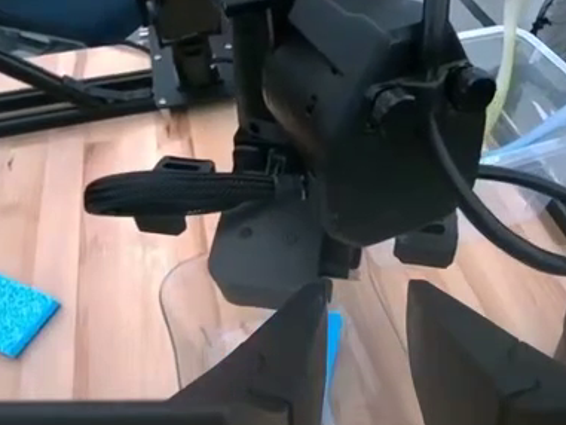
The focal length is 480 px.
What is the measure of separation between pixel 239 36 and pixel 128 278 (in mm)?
373

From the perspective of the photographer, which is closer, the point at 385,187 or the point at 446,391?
the point at 446,391

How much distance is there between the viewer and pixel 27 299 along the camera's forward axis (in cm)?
49.0

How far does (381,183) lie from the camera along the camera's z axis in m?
0.15

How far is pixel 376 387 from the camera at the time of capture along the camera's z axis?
424 millimetres

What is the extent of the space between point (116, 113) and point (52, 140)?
0.09m

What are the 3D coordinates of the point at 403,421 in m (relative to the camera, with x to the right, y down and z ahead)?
(0.104, 0.180, 0.403)

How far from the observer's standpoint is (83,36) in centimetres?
139.1

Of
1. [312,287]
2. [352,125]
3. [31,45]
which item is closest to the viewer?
[312,287]

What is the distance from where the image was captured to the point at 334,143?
0.458 feet

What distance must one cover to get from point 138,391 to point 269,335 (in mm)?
409

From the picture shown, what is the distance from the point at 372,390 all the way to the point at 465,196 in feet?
1.05

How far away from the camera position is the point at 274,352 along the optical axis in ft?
0.23

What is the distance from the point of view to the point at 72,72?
2.442ft

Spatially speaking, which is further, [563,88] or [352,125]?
[563,88]

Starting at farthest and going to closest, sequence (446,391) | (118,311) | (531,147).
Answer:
(118,311)
(531,147)
(446,391)

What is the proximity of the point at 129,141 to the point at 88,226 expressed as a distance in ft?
0.46

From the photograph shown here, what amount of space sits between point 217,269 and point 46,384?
329mm

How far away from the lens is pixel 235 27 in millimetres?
199

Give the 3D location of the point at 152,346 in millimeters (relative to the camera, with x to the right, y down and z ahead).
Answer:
(-122, 127, 465)

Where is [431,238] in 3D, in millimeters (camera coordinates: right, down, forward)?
(78, 14, 245)

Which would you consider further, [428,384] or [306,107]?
[306,107]

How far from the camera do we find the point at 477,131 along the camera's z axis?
15.0 centimetres
